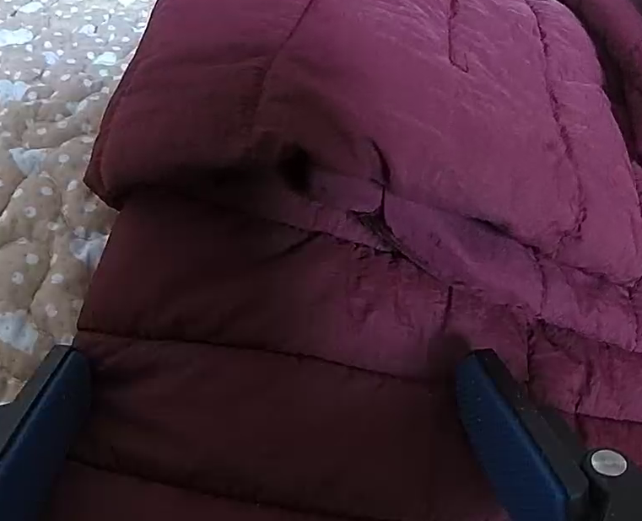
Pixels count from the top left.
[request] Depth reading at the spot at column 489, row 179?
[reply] 11.4 cm
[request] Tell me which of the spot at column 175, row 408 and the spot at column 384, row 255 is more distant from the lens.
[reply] the spot at column 384, row 255
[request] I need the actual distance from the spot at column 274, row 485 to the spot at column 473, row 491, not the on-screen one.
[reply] 4.4 cm
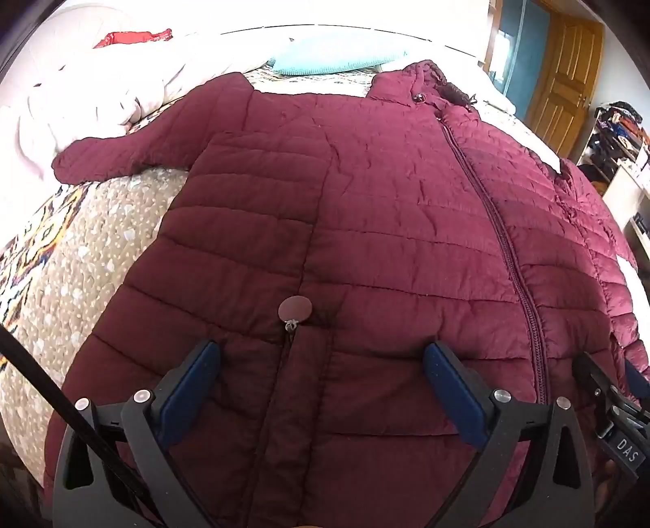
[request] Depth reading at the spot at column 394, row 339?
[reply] 10.6 cm
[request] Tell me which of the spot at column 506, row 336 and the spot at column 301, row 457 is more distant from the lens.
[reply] the spot at column 506, row 336
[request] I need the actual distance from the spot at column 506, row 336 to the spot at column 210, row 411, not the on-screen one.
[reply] 14.7 cm
